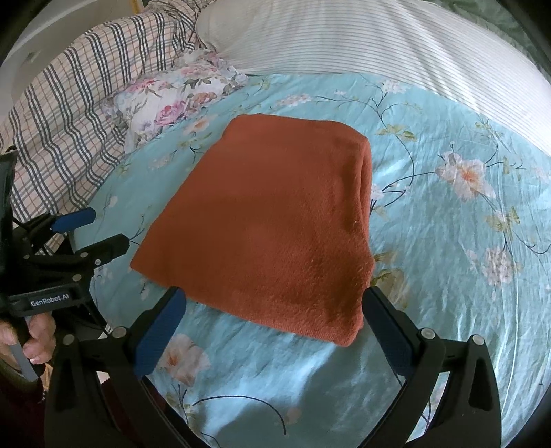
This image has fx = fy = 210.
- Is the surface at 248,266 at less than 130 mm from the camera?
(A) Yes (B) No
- (B)
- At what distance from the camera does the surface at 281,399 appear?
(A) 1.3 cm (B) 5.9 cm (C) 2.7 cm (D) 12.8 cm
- (D)
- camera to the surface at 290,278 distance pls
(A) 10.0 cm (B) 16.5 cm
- (B)
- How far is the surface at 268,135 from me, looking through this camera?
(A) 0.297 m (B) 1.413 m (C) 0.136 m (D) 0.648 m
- (A)
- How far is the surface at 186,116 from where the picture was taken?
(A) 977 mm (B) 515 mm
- (B)
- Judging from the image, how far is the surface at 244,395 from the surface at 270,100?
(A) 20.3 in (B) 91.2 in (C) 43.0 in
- (A)
